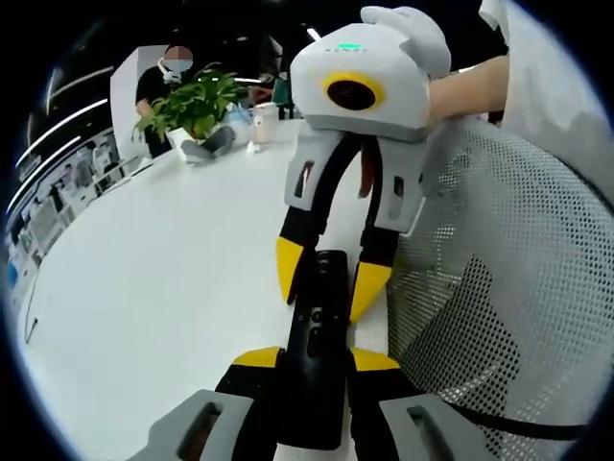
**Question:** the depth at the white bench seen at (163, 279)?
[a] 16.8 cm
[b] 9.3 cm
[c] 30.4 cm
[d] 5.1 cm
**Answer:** a

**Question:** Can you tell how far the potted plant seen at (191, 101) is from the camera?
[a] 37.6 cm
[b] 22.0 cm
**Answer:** a

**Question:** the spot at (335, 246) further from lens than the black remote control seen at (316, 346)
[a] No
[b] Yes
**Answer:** b

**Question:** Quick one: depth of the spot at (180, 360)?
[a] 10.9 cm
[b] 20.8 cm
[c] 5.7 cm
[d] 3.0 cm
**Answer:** a

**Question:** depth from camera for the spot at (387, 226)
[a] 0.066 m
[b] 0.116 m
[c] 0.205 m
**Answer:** b

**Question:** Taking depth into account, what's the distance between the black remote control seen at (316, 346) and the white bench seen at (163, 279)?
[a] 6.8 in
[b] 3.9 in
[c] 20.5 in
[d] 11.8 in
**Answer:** a

